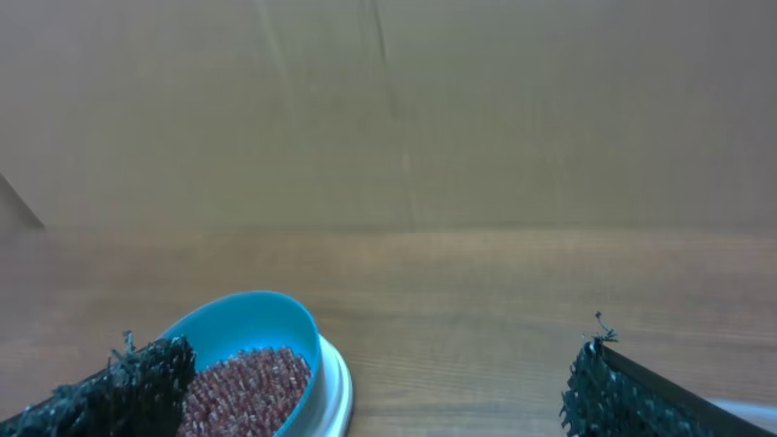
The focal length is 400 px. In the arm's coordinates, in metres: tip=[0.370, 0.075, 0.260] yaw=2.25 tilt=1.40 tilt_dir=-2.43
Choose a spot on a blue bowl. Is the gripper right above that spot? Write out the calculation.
Blue bowl: at (249, 321)
Spot straight below the gripper: below the image
Error right in the image ≈ -0.172 m
Error up in the image ≈ 0.199 m
Image right, in the arm's axes = (cos(yaw), sin(yaw)) = (cos(2.25), sin(2.25)) = (-0.628, 0.778)
Image up, in the arm's axes = (-sin(yaw), cos(yaw)) = (-0.778, -0.628)
Move = error right * image right + error up * image up = -0.172 * (-0.628, 0.778) + 0.199 * (-0.778, -0.628) = (-0.047, -0.259) m
Goal = tip + move = (0.370, 0.075) + (-0.047, -0.259) = (0.323, -0.184) m
Distance to move = sqrt((-0.047)^2 + (-0.259)^2) = 0.263 m
Lined up (within 0.02 m)? 0.263 >= 0.02, so no
